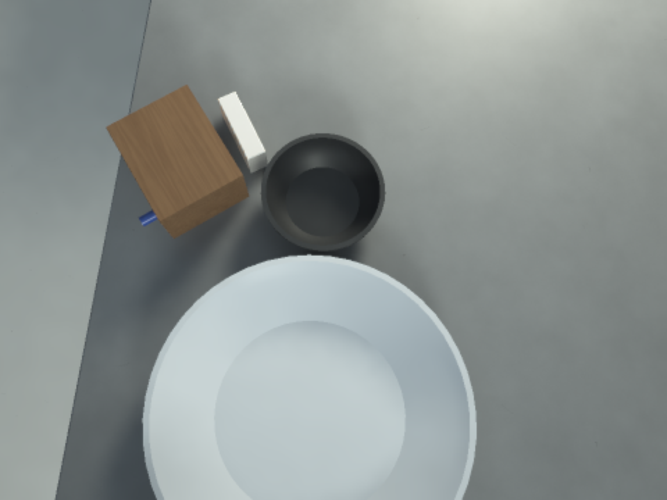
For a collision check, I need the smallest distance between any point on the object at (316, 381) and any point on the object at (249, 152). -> about 86mm
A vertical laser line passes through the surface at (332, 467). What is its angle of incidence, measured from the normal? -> about 0 deg
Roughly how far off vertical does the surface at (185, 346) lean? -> about 57 deg
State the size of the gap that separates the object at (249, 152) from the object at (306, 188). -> about 8mm
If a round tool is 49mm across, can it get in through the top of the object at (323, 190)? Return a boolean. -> true
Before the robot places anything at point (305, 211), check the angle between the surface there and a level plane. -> about 0 deg
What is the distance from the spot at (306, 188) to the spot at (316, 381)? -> about 159mm
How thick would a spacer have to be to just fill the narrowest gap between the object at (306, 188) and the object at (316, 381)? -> about 4mm
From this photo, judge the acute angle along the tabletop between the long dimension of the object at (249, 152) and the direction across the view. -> about 64 deg
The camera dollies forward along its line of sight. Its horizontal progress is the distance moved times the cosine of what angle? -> about 75 deg
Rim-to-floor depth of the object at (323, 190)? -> about 26mm
